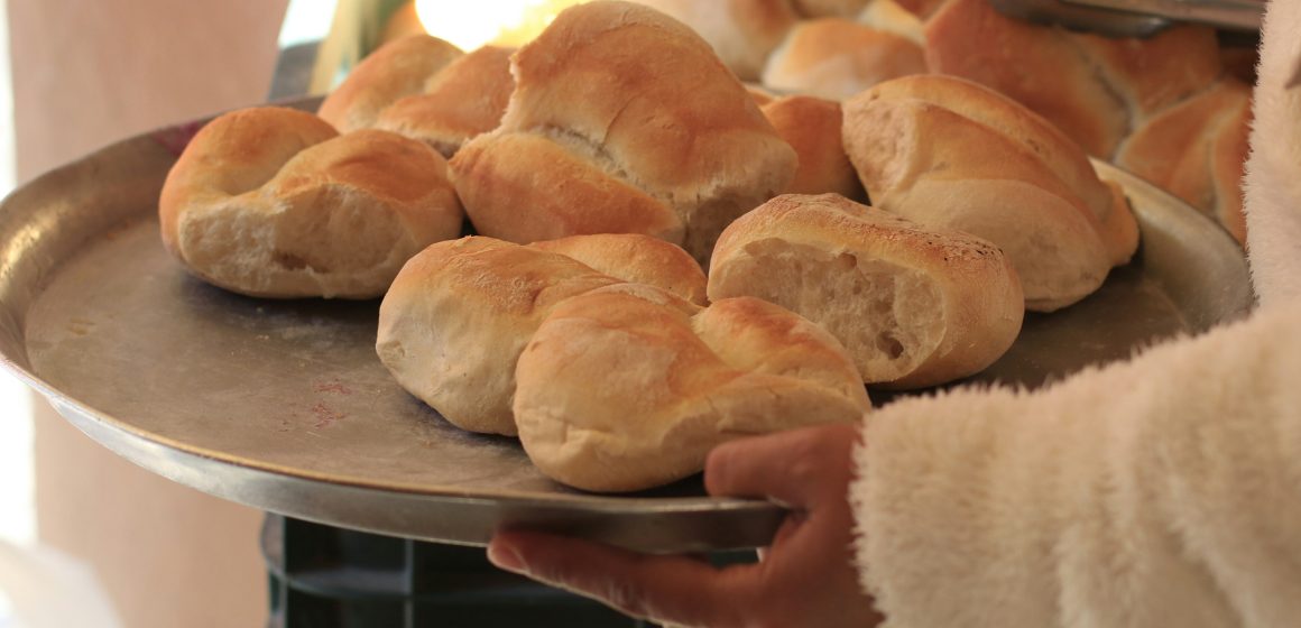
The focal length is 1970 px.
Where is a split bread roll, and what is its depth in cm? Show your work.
Position in the image: (670, 385)
Edge pixels: (514, 406), (852, 365)
Apparent size = sqrt((852 - 514)^2 + (406 - 365)^2) = 340 px
Actual size: about 11.0 cm
Depth = focal length * actual size / apparent size = 1970 * 11.0 / 340 = 63.7 cm
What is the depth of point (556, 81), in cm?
81.3
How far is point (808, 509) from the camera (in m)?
0.60
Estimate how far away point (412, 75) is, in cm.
92.4
